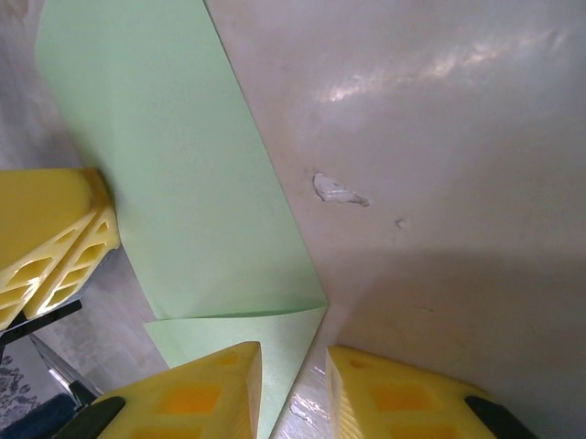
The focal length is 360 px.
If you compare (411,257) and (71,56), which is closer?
(411,257)

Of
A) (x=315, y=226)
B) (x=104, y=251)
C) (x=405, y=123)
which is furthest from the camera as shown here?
(x=104, y=251)

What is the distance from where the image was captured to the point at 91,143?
130mm

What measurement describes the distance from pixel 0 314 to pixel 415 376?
128 mm

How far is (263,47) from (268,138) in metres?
0.017

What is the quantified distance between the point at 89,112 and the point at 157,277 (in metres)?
0.065

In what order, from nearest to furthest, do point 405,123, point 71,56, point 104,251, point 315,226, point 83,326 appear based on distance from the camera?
1. point 405,123
2. point 315,226
3. point 71,56
4. point 104,251
5. point 83,326

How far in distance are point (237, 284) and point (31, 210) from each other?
0.205 ft

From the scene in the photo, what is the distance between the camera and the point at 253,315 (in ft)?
0.351

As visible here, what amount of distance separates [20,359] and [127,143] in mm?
668

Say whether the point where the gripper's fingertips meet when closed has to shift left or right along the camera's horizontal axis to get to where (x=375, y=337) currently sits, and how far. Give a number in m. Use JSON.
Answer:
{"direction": "right", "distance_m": 0.017}

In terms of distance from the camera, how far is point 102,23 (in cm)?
9.5

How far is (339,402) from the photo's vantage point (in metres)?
0.077

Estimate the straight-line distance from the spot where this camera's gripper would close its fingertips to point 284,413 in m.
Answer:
0.041

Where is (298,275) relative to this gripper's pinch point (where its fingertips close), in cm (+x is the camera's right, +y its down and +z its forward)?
(0.1, -2.3, -0.7)

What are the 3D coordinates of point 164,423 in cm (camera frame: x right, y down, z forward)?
(-2.1, 3.2, 5.8)

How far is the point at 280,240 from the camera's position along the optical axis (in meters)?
0.085

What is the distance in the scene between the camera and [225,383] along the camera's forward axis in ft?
0.226

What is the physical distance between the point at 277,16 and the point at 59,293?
0.133 m

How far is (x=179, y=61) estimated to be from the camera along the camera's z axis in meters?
0.082

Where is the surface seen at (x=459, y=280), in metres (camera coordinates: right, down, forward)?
(0.028, 0.010, 0.060)

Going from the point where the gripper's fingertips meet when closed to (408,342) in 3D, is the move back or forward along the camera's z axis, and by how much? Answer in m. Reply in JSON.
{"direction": "back", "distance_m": 0.020}

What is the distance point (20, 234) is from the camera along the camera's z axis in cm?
9.9

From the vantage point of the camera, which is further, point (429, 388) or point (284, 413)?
point (284, 413)

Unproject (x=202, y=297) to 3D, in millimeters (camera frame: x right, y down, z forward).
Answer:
(-31, 26, 124)

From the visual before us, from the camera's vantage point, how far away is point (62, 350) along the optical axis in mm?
416

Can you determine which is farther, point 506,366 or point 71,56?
point 71,56
